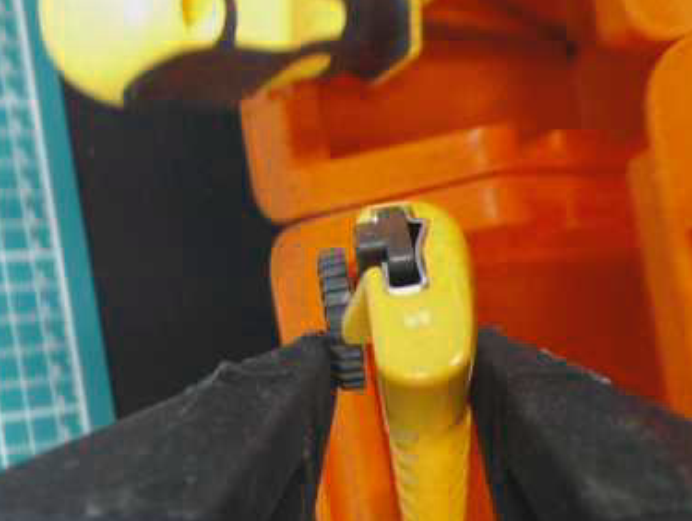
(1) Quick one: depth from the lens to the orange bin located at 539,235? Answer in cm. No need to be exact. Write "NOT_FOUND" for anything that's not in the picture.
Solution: 27cm
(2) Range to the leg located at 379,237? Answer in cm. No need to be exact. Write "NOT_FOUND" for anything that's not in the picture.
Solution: NOT_FOUND
